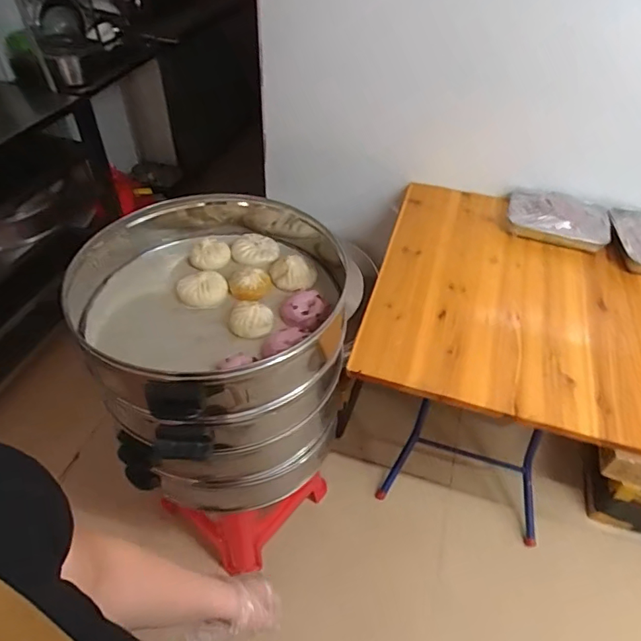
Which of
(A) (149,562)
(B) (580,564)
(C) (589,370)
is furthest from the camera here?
(B) (580,564)

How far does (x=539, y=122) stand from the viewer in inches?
68.56

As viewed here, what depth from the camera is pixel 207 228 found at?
1169mm

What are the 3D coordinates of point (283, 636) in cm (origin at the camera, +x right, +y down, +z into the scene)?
(-9.9, 84.0, 129.4)

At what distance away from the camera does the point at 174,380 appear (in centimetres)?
73.3

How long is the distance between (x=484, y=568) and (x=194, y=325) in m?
1.171

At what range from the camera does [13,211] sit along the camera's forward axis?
1.585m

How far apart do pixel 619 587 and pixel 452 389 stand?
1035 millimetres

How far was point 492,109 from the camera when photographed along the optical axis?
1755 mm

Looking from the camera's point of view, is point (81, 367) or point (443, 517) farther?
point (81, 367)

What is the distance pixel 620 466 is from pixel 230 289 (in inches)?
46.89

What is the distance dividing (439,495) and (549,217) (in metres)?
0.935

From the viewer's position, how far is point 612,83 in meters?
1.583

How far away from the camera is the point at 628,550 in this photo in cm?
152.3

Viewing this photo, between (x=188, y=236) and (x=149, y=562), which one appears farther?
(x=188, y=236)

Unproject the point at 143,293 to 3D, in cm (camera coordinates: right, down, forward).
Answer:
(-36.8, -5.7, 101.5)

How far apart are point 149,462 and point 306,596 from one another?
28.46 inches

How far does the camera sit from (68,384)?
1.761m

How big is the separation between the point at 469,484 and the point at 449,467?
3.22 inches

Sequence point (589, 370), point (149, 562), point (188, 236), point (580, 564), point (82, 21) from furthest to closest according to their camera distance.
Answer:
point (82, 21), point (580, 564), point (188, 236), point (589, 370), point (149, 562)

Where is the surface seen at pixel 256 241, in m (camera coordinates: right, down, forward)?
(-0.145, -0.179, 1.105)

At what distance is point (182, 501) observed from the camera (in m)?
1.035

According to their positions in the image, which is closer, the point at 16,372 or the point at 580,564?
the point at 580,564
